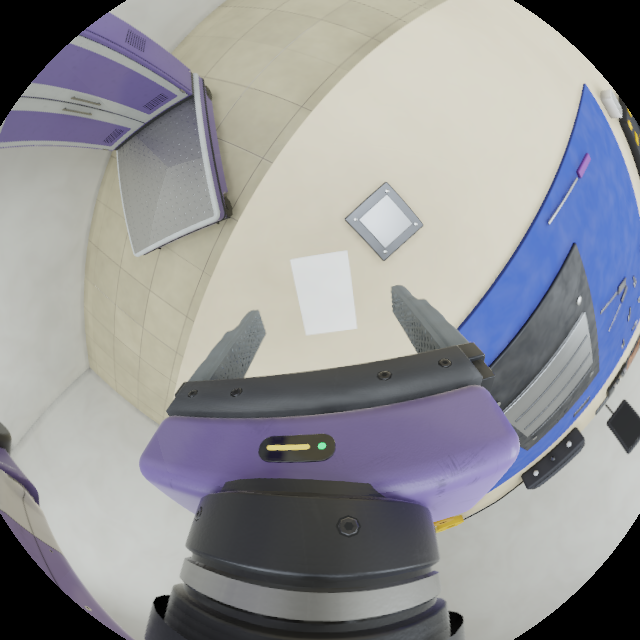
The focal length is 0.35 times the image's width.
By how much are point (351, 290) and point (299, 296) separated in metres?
0.06

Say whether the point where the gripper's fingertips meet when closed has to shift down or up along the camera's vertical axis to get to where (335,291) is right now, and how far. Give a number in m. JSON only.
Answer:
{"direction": "up", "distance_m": 0.023}

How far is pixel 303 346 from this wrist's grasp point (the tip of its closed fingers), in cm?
9.8

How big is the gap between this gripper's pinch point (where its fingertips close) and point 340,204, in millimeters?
108

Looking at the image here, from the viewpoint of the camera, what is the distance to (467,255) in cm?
21.3

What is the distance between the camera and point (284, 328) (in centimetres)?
26.2

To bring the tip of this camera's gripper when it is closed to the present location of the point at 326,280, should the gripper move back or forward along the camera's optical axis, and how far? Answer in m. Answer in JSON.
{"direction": "forward", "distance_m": 0.049}

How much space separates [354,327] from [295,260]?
0.10 meters

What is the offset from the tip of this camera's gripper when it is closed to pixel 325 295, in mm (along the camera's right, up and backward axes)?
(1, 19, -56)

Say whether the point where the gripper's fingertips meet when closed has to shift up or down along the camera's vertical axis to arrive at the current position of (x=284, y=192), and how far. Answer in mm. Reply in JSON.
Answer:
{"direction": "up", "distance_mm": 119}

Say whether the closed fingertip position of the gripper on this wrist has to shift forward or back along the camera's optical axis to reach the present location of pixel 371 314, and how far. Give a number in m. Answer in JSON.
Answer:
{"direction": "forward", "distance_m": 0.064}

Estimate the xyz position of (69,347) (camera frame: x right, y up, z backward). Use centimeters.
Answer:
(-214.1, -23.5, -104.8)

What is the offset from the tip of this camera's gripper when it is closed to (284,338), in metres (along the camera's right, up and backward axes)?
(-0.047, -0.030, -0.083)

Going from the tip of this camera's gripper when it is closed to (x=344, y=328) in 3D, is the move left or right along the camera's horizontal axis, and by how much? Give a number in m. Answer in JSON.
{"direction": "right", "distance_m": 0.023}

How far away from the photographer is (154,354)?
123.9 centimetres

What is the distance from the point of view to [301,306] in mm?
249

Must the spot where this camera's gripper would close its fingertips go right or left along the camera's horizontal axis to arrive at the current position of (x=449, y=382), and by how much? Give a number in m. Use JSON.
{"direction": "right", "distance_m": 0.033}

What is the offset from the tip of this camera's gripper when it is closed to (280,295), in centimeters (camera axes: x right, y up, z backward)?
(-4.8, 1.9, -6.0)

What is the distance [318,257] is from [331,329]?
8.4 centimetres

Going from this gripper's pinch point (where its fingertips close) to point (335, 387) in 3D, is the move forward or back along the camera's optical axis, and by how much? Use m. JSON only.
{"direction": "back", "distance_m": 0.119}
